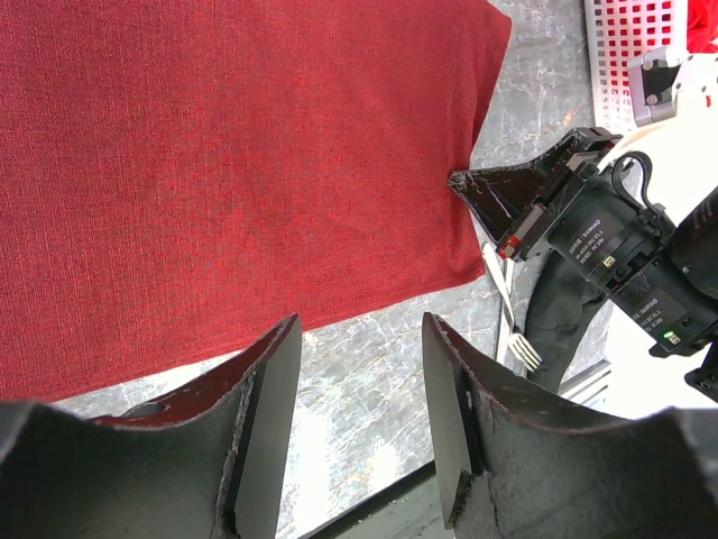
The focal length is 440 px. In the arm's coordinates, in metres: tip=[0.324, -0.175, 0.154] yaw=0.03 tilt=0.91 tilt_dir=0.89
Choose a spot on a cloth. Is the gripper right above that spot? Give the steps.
Cloth: at (222, 167)
Going straight down, the gripper lands at: (203, 258)
Error right in the picture ≈ 0.016 m
Error up in the picture ≈ 0.052 m
Picture right, in the arm's axes = (cos(yaw), sin(yaw)) = (cos(0.03), sin(0.03)) = (1.000, 0.030)
Picture up, in the arm's axes = (-sin(yaw), cos(yaw)) = (-0.030, 1.000)
Move = error right × picture right + error up × picture up = 0.016 × (1.000, 0.030) + 0.052 × (-0.030, 1.000) = (0.014, 0.052) m
Target = tip + move = (0.324, -0.175) + (0.014, 0.052) = (0.338, -0.123) m
Distance to move = √(0.014² + 0.052²) = 0.054 m
Lined up (within 0.02 m)? 0.054 ≥ 0.02, so no
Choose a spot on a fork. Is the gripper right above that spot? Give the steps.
Fork: at (519, 345)
Going straight down, the gripper lands at: (203, 258)
Error right in the picture ≈ 0.374 m
Error up in the picture ≈ -0.160 m
Picture right, in the arm's axes = (cos(yaw), sin(yaw)) = (cos(0.03), sin(0.03)) = (1.000, 0.030)
Picture up, in the arm's axes = (-sin(yaw), cos(yaw)) = (-0.030, 1.000)
Move = error right × picture right + error up × picture up = 0.374 × (1.000, 0.030) + (-0.160) × (-0.030, 1.000) = (0.379, -0.149) m
Target = tip + move = (0.324, -0.175) + (0.379, -0.149) = (0.703, -0.324) m
Distance to move = √(0.379² + (-0.149)²) = 0.407 m
Lined up (within 0.02 m)? 0.407 ≥ 0.02, so no
